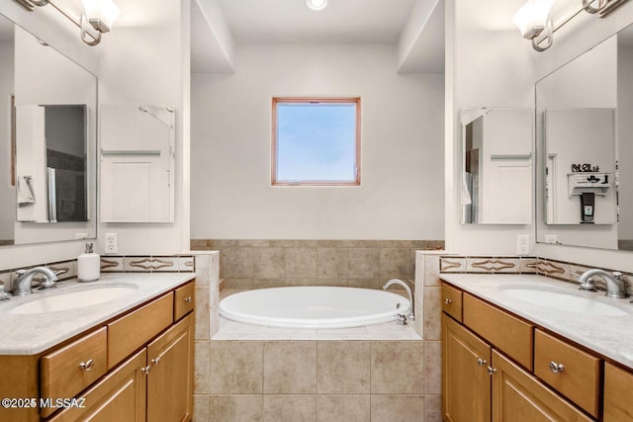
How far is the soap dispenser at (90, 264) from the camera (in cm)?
166.7
